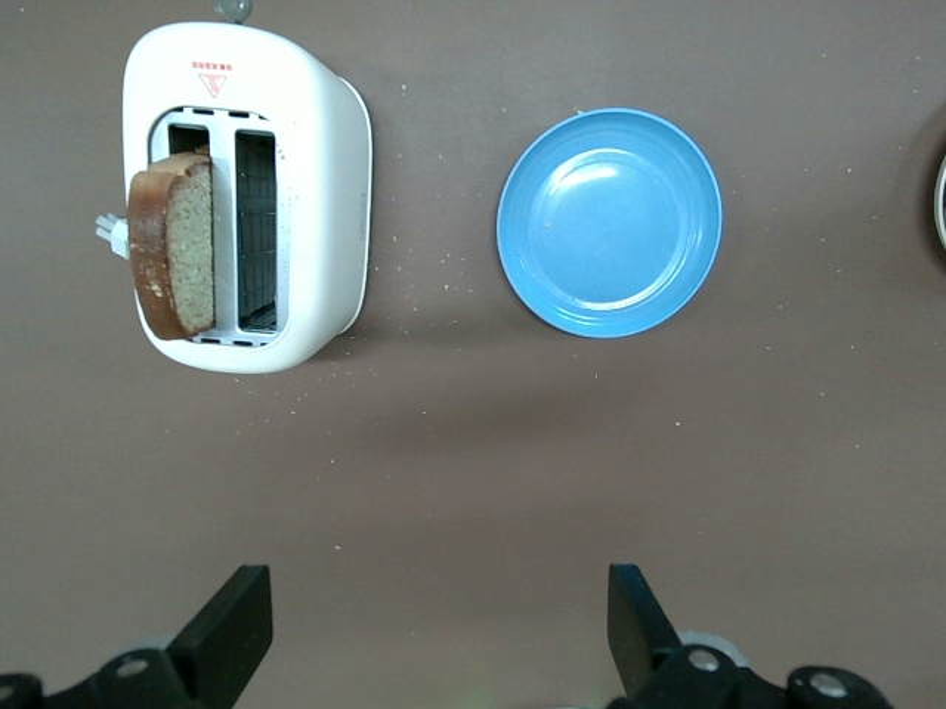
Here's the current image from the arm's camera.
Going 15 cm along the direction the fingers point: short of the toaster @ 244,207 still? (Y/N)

Y.

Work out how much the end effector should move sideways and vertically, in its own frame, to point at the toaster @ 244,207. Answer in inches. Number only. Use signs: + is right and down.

(-5.8, -5.7)

